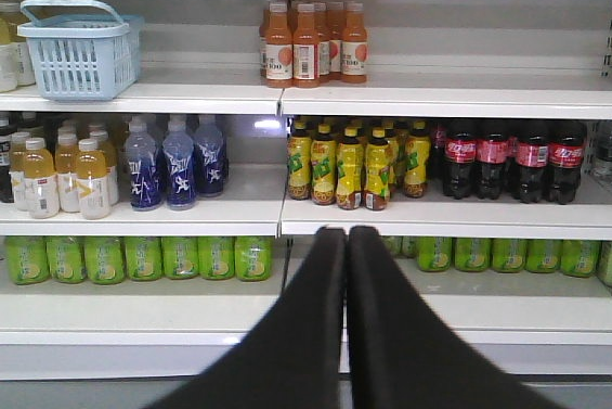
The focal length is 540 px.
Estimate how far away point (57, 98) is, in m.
1.109
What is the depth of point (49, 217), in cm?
125.0
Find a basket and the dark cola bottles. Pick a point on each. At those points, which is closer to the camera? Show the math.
Basket: pixel (79, 51), depth ≈ 107.6 cm
Dark cola bottles: pixel (509, 158), depth ≈ 140.1 cm
Depths: 107.6 < 140.1
Answer: basket
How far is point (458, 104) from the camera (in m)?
1.180
